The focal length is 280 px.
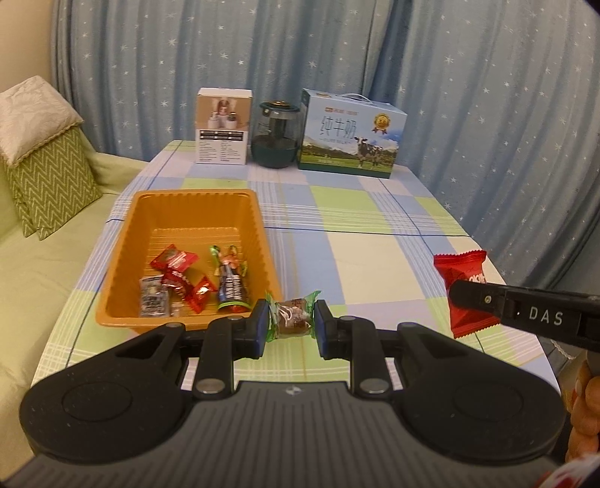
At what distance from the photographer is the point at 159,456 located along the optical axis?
0.117 ft

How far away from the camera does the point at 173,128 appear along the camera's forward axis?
1037 millimetres

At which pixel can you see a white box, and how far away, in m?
(222, 125), 0.638 m

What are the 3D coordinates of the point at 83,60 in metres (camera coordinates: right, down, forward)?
(-1.002, -0.848, 0.846)

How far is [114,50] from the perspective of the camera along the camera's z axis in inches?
32.87

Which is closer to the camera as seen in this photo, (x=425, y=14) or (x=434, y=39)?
(x=425, y=14)

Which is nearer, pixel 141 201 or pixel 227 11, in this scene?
pixel 141 201

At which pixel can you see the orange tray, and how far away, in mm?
(259, 225), 413 mm

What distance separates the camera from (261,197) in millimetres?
591

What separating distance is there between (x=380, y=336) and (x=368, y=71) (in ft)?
2.867

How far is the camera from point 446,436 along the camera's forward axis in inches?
1.54

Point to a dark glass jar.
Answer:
[275, 135]

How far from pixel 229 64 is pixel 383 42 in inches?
21.10

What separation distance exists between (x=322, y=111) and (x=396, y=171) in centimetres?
34.6

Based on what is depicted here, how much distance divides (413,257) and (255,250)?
12.27 inches

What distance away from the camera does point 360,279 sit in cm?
44.6

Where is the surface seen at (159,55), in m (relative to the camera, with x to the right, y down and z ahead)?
(-0.521, -0.710, 0.832)

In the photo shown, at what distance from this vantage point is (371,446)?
0.041m

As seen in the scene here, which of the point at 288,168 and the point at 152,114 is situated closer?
the point at 288,168

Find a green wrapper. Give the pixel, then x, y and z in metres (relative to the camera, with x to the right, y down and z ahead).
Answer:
(293,317), at (0.000, 0.042, 0.144)

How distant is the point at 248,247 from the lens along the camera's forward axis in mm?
425
